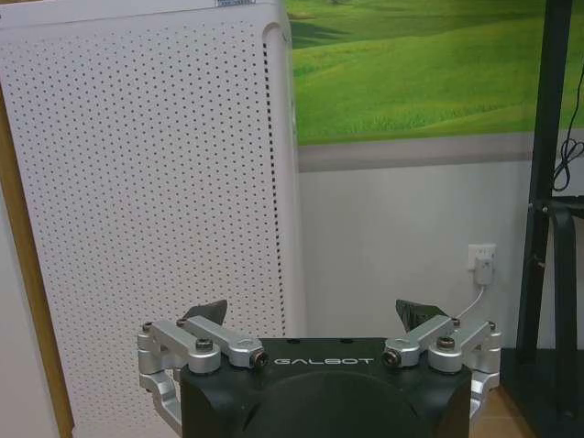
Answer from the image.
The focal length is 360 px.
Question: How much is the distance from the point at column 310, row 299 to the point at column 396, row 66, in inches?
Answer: Roughly 30.3 inches.

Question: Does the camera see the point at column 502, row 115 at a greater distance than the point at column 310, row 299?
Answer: No.

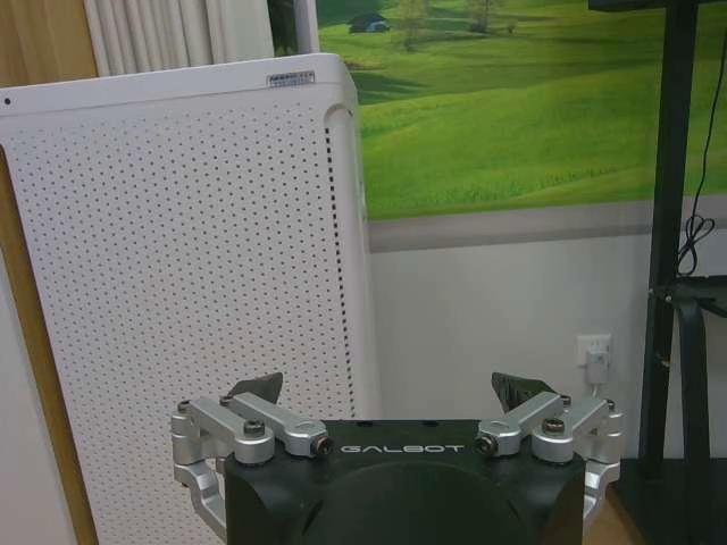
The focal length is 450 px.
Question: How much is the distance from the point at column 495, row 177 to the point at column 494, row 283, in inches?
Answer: Roughly 10.5 inches.

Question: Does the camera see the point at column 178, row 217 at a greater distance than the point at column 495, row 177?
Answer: No.

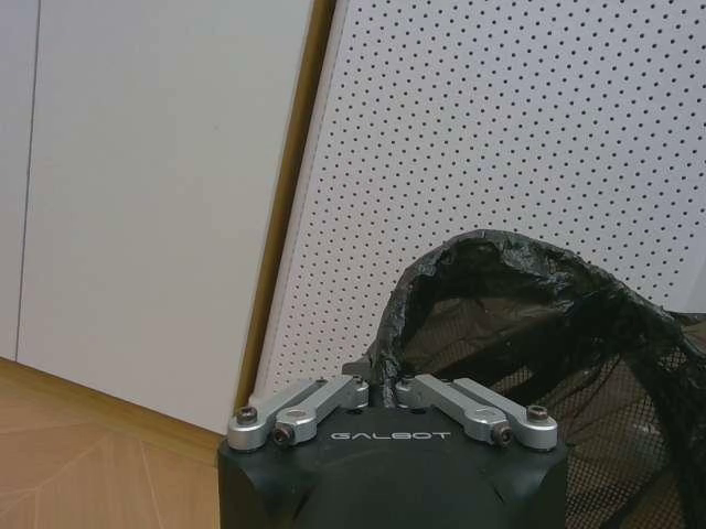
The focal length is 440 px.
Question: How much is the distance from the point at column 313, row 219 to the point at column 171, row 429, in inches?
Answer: Roughly 17.8 inches.

